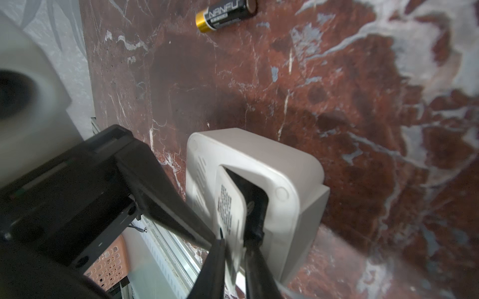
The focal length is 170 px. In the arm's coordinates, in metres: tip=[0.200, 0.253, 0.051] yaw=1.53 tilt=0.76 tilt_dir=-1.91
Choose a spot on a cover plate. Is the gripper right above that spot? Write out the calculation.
Cover plate: pixel (229, 207)
Where the gripper would land: (275, 210)
Gap right in the picture ≈ -0.001 m
Gap up in the picture ≈ 0.024 m
Picture right, in the arm's axes = (cos(yaw), sin(yaw)) = (cos(1.53), sin(1.53)) = (0.041, 0.999)
Picture up, in the arm's axes = (-sin(yaw), cos(yaw)) = (-0.999, 0.041)
Move = gap right × picture right + gap up × picture up = -0.001 × (0.041, 0.999) + 0.024 × (-0.999, 0.041) = (-0.024, 0.000) m
Target = tip + move = (0.200, 0.253) + (-0.024, 0.000) = (0.176, 0.253) m
Distance to move = √((-0.024)² + 0.000²) = 0.024 m
Lined up (within 0.02 m)? 0.024 ≥ 0.02, so no
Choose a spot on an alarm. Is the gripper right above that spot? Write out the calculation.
Alarm: pixel (259, 160)
Where the gripper would land: (275, 210)
Gap right in the picture ≈ 0.008 m (measured in the arm's xy plane; from this camera angle, the point appears left of the landing spot)
Gap up in the picture ≈ 0.047 m
Picture right, in the arm's axes = (cos(yaw), sin(yaw)) = (cos(1.53), sin(1.53)) = (0.041, 0.999)
Picture up, in the arm's axes = (-sin(yaw), cos(yaw)) = (-0.999, 0.041)
Move = gap right × picture right + gap up × picture up = 0.008 × (0.041, 0.999) + 0.047 × (-0.999, 0.041) = (-0.047, 0.010) m
Target = tip + move = (0.200, 0.253) + (-0.047, 0.010) = (0.153, 0.263) m
Distance to move = √((-0.047)² + 0.010²) = 0.048 m
Lined up (within 0.02 m)? 0.048 ≥ 0.02, so no
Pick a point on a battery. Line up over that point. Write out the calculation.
Battery: pixel (225, 15)
Where the gripper would land: (275, 210)
Gap right in the picture ≈ -0.038 m
Gap up in the picture ≈ 0.126 m
Picture right, in the arm's axes = (cos(yaw), sin(yaw)) = (cos(1.53), sin(1.53)) = (0.041, 0.999)
Picture up, in the arm's axes = (-sin(yaw), cos(yaw)) = (-0.999, 0.041)
Move = gap right × picture right + gap up × picture up = -0.038 × (0.041, 0.999) + 0.126 × (-0.999, 0.041) = (-0.127, -0.033) m
Target = tip + move = (0.200, 0.253) + (-0.127, -0.033) = (0.073, 0.220) m
Distance to move = √((-0.127)² + (-0.033)²) = 0.131 m
Lined up already (within 0.02 m)? 0.131 ≥ 0.02, so no
